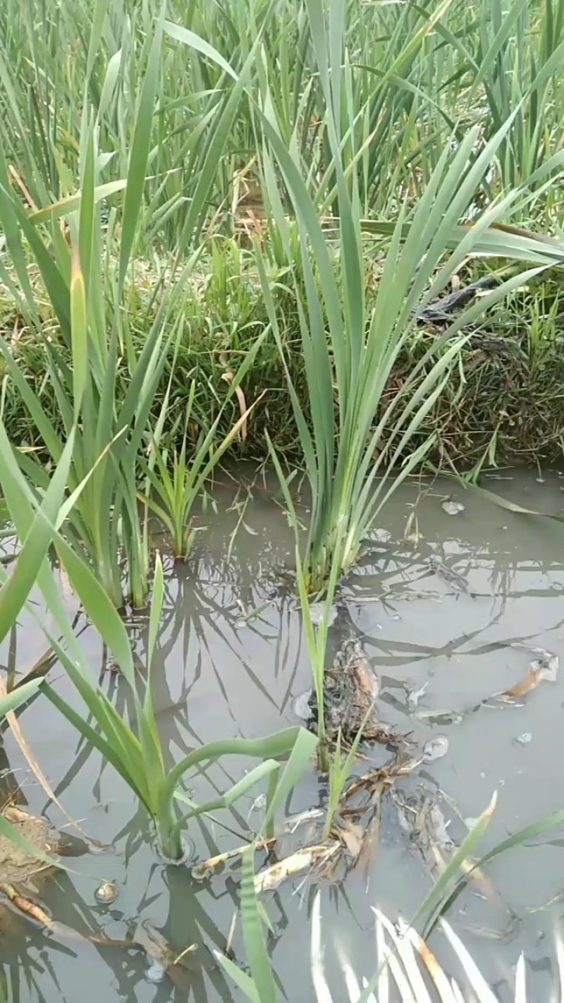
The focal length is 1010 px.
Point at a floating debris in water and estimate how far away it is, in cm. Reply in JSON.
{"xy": [295, 865], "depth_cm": 143.5}
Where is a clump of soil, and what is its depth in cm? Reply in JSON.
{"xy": [351, 698], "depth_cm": 167.4}
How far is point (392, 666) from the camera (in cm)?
176.1
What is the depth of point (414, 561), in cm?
199.7
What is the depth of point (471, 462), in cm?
224.5
